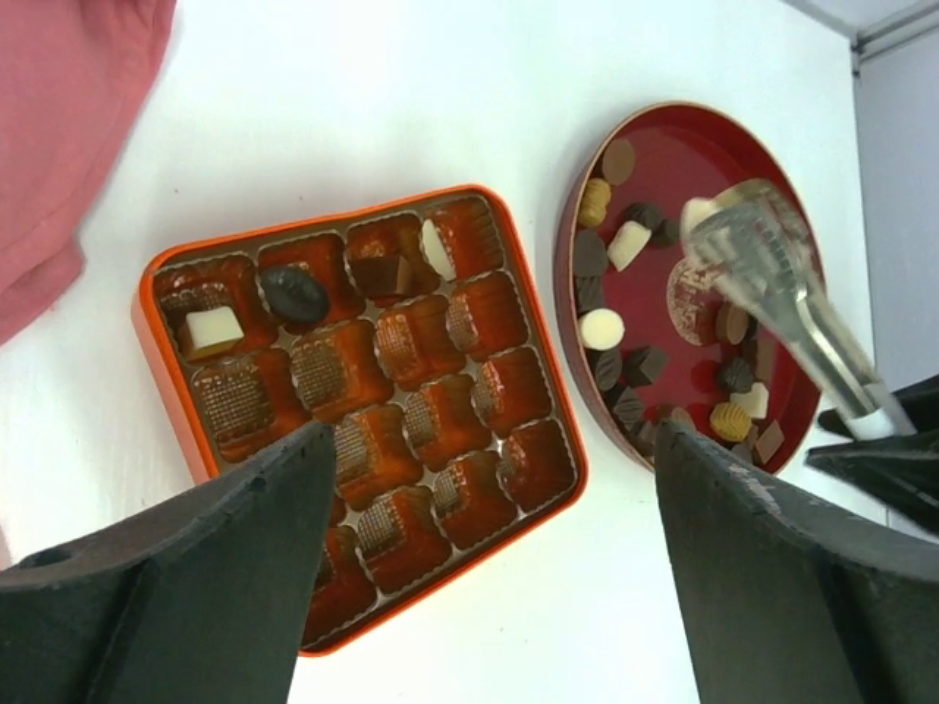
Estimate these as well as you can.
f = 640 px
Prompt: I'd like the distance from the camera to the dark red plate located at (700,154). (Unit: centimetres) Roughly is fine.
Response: About 52 centimetres

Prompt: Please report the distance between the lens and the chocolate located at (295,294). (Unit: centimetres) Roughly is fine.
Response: About 30 centimetres

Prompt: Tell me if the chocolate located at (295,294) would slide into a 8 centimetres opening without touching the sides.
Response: Yes

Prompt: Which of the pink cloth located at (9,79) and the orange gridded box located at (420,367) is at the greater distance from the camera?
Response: The orange gridded box

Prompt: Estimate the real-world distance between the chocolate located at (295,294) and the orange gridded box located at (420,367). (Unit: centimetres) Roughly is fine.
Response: About 7 centimetres

